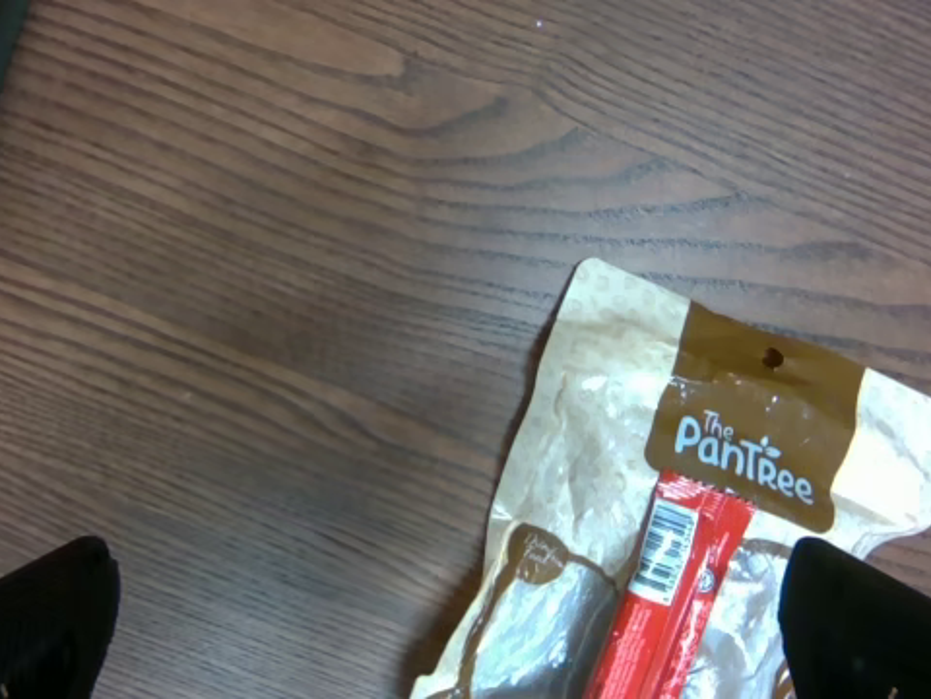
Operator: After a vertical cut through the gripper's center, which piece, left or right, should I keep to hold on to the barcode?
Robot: Right
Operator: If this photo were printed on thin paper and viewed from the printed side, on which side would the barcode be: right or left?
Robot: Right
